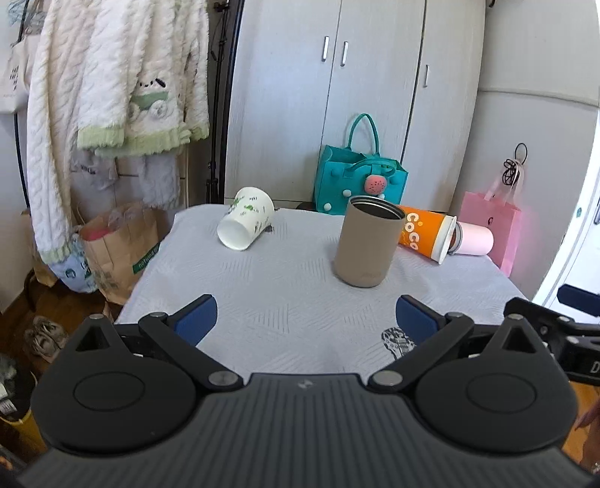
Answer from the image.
<question>Set the gripper width for the white leaf-print cup located at (245, 222): how wide is it (inches)?</question>
<answer>2.5</answer>
<question>Depth comparison between the white cloth and the pink tumbler: which is farther?</question>
<answer>pink tumbler</answer>
<question>Is it the brown paper bag located at (120, 252) or the orange paper cup located at (425, 234) that's farther from the camera?</question>
<answer>brown paper bag</answer>
<question>Find the distance between the white leaf-print cup located at (245, 222) and the tan cup located at (367, 243). Measure in inches.</question>
<answer>6.4</answer>
<question>Not the length, the width: how wide is the tan cup located at (367, 243) (inches)?</question>
<answer>2.8</answer>
<question>In terms of depth, which comes first from the camera: the teal bag located at (360, 179) or the tan cup located at (367, 243)?</question>
<answer>tan cup</answer>
<question>Measure the white leaf-print cup located at (245, 222) for me, longest side. Measure in inches.</question>
<answer>3.9</answer>
